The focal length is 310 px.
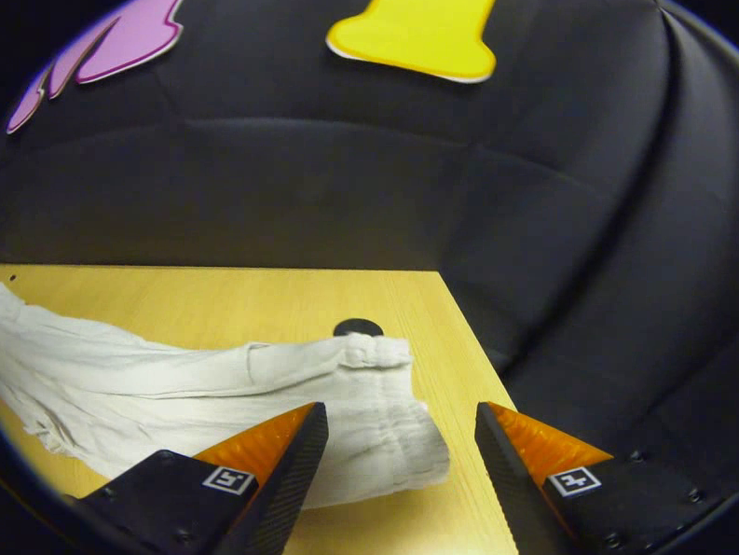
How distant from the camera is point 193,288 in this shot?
0.41 m

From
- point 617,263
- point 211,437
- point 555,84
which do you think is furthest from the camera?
point 617,263

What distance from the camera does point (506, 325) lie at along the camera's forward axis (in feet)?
2.00

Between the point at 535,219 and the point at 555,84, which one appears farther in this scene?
the point at 535,219

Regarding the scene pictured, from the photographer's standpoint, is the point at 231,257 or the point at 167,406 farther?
the point at 231,257

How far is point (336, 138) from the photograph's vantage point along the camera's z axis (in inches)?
12.89

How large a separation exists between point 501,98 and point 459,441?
492 millimetres

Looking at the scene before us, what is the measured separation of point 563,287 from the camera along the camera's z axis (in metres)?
0.50

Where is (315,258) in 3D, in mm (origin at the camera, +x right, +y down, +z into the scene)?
(-86, -33, 468)

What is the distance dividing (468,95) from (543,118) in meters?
0.13

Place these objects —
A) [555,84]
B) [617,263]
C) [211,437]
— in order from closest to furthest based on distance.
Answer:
[211,437], [555,84], [617,263]

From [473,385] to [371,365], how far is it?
0.472 ft

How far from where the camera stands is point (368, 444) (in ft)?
0.78

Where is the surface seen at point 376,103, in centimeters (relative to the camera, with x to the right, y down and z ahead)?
(0.3, -23.6, 30.1)

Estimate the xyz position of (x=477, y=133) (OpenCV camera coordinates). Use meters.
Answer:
(0.143, -0.224, 0.346)

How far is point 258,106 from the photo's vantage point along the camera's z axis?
0.902 ft

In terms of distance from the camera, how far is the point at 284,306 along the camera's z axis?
424mm

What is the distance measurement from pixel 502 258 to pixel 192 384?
542 millimetres

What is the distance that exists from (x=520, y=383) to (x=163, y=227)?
2.541 feet

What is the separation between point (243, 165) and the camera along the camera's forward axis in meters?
0.33

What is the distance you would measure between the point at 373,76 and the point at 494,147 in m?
0.20

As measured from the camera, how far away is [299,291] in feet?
1.50
